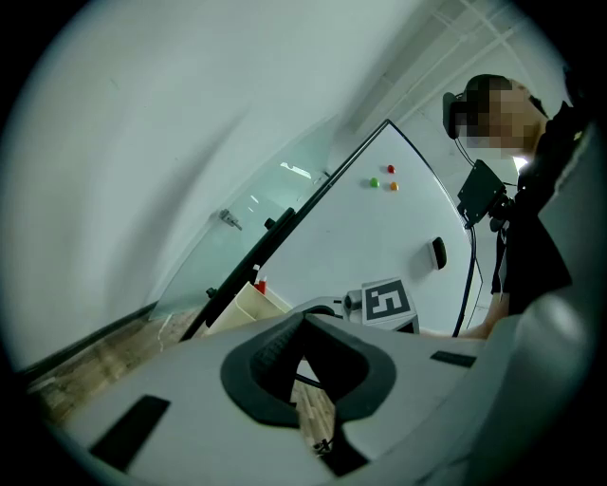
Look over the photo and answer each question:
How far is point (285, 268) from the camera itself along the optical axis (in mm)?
305

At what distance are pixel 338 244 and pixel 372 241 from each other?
97 mm

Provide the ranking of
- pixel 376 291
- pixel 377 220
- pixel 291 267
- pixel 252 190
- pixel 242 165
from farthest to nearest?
pixel 252 190, pixel 242 165, pixel 377 220, pixel 291 267, pixel 376 291

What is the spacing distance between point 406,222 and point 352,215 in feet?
0.616

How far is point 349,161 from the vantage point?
13.86 inches

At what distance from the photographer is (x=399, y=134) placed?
0.402 metres

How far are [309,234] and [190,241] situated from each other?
34.25 inches

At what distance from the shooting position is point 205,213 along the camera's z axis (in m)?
0.734

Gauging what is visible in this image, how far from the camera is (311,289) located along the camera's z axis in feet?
1.026

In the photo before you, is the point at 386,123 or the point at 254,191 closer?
the point at 386,123

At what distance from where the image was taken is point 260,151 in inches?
29.56

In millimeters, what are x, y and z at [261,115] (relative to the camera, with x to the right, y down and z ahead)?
(-182, -562, 499)

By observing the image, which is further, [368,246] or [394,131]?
[394,131]

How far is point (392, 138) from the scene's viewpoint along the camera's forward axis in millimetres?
392

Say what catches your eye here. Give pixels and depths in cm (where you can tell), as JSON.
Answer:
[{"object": "whiteboard", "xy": [379, 227], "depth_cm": 35.2}, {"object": "eraser", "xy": [438, 252]}]

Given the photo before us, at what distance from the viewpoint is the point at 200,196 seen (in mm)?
594

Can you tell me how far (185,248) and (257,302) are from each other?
867 millimetres

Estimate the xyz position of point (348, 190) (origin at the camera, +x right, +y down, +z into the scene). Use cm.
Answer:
(11.8, -13.2, 34.4)
